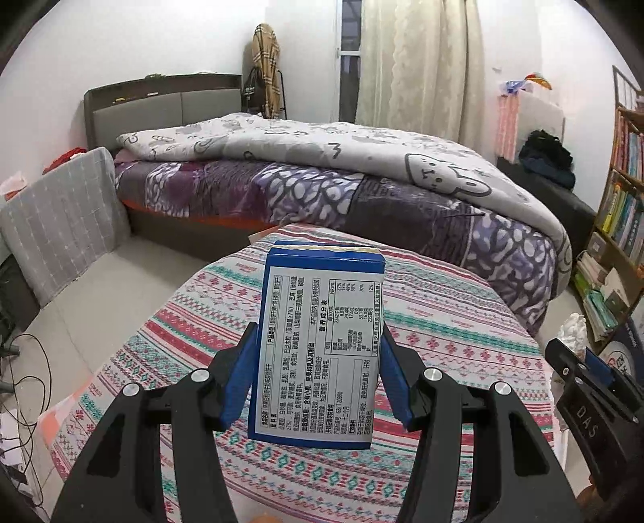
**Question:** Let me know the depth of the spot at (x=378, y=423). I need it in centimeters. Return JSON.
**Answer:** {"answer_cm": 21.7}

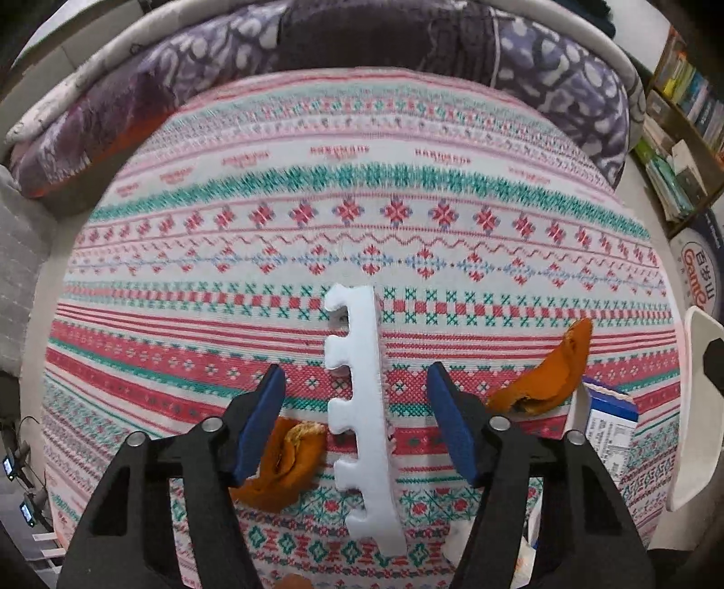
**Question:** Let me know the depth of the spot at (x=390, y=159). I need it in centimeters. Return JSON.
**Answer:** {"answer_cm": 17.0}

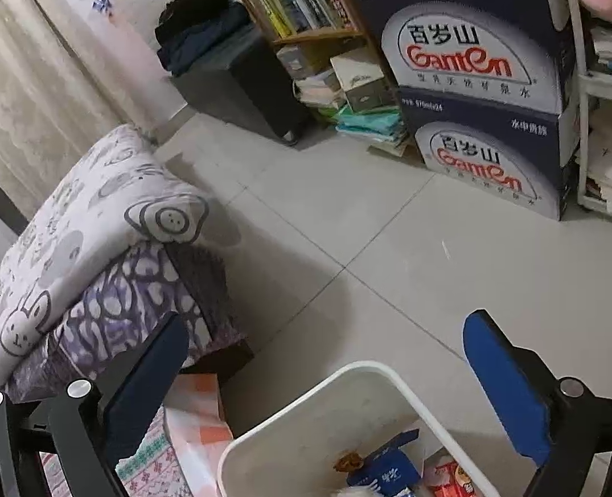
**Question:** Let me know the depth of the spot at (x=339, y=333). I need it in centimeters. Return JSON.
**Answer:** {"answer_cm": 68.2}

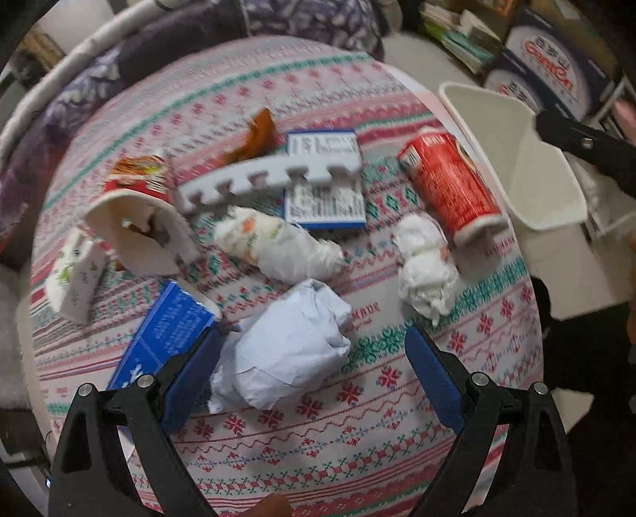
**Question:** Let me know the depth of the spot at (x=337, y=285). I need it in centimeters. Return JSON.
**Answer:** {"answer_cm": 15.8}

